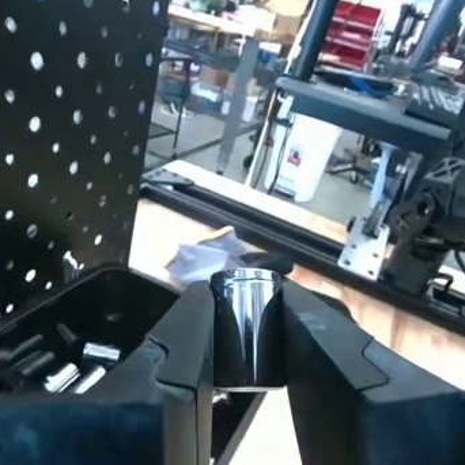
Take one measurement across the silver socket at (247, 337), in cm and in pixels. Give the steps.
Actual span: about 2.5 cm
Edges: (246, 268), (248, 390)
Span in pixels = sqrt((248 - 246)^2 + (390 - 268)^2) = 122 px
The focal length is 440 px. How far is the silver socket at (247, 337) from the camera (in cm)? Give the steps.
Distance from the camera = focal length * actual span / span in pixels = 440 * 2.5 / 122 = 9.0 cm
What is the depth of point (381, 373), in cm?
6.3
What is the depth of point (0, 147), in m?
0.166
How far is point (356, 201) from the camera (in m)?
3.164
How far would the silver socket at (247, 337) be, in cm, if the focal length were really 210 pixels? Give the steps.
Distance from the camera = focal length * actual span / span in pixels = 210 * 2.5 / 122 = 4.3 cm
